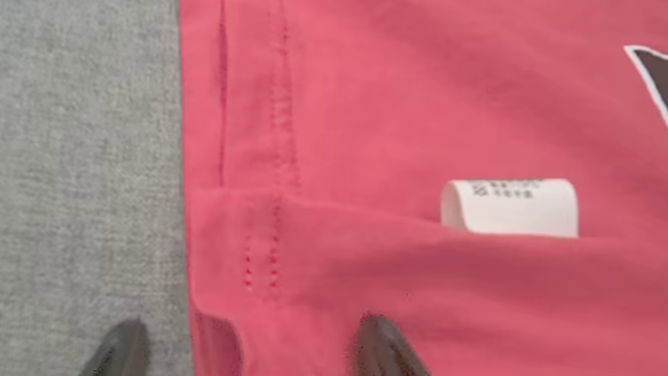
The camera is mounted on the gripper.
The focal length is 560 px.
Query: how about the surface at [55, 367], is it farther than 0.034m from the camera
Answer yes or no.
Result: yes
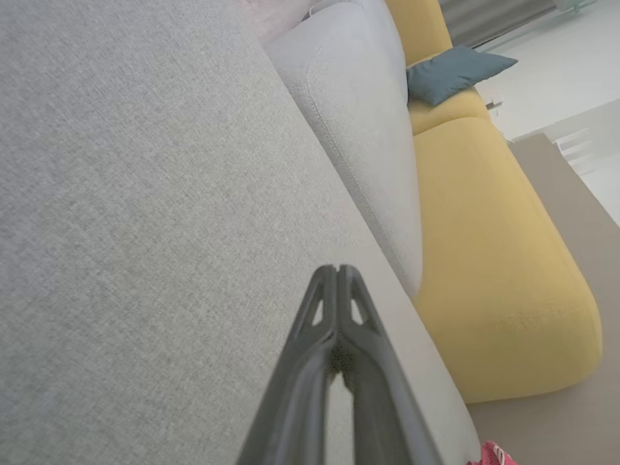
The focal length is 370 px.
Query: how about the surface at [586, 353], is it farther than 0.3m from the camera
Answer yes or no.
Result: yes
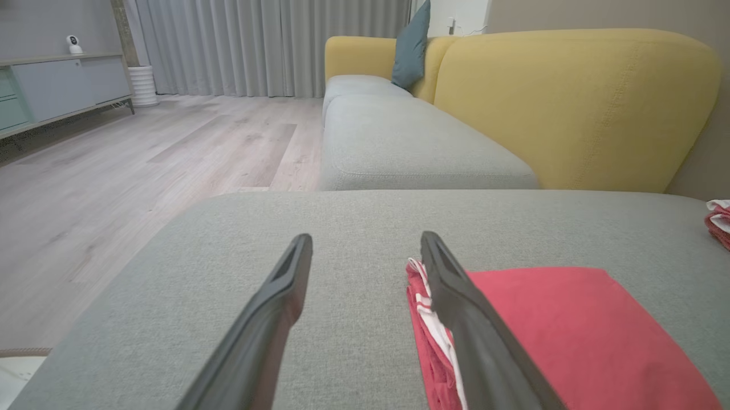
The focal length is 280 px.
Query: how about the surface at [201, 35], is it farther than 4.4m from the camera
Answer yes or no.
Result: no
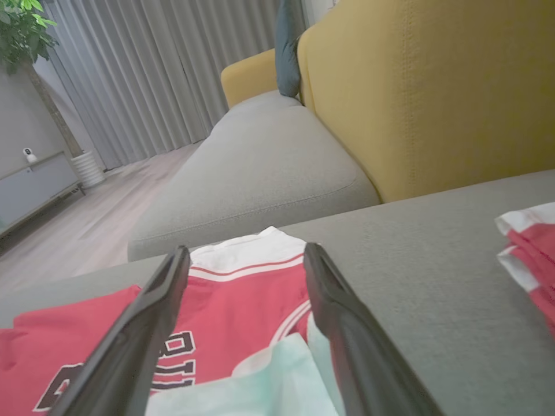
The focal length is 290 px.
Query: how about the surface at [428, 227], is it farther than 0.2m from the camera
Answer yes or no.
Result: yes
